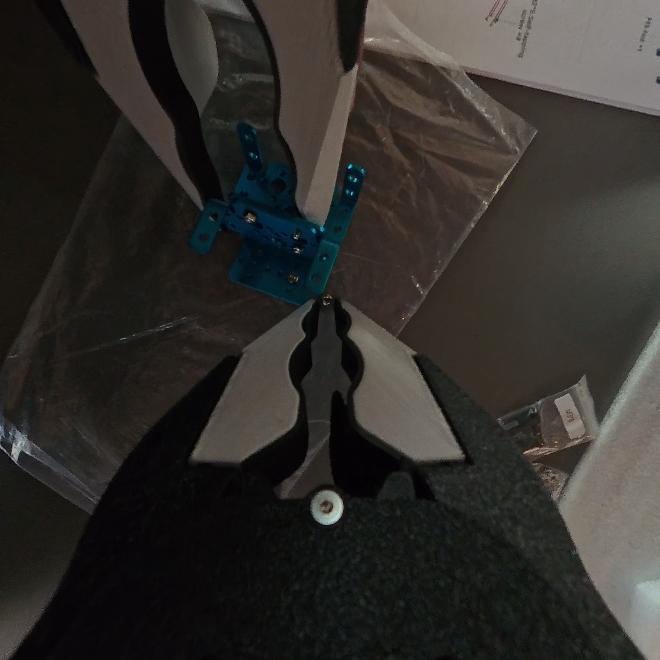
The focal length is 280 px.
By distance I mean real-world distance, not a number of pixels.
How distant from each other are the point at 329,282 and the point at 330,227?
3.2 cm

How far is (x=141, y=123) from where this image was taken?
0.317 ft

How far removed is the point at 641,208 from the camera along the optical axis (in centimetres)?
15.5

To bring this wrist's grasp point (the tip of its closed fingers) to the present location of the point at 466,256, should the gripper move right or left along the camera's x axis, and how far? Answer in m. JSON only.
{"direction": "right", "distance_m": 0.077}

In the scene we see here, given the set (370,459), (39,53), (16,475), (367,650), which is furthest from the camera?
(16,475)

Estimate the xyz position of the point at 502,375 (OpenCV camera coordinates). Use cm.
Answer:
(10.6, 2.8, 17.0)

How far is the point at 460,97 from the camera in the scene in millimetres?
140

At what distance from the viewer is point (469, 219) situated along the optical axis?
0.497ft

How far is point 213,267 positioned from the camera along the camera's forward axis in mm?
149

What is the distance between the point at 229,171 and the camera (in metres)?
0.140

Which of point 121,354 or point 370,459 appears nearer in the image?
point 370,459

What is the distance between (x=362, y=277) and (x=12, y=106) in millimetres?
185

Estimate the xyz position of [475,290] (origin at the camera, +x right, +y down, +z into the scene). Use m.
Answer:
(0.084, -0.023, 0.159)

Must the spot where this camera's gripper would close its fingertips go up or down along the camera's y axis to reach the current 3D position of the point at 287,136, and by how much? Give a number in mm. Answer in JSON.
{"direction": "up", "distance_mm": 48}

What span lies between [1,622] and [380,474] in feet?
0.990

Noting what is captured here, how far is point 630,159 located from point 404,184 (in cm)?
12.4

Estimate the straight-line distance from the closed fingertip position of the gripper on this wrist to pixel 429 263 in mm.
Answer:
61

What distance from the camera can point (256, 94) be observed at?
0.442 feet

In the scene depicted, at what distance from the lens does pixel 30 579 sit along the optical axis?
179mm

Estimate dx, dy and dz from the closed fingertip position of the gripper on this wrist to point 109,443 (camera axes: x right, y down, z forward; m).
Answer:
(-0.130, 0.082, 0.012)

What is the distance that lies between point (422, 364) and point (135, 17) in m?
0.130

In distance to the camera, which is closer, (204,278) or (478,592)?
(478,592)

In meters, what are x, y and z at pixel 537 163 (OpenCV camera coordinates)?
(0.111, -0.089, 0.148)

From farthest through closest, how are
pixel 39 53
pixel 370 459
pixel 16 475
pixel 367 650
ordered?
pixel 16 475 → pixel 39 53 → pixel 370 459 → pixel 367 650

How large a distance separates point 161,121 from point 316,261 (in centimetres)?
7.1

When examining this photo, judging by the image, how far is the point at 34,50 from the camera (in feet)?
0.415

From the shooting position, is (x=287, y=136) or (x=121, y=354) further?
(x=121, y=354)
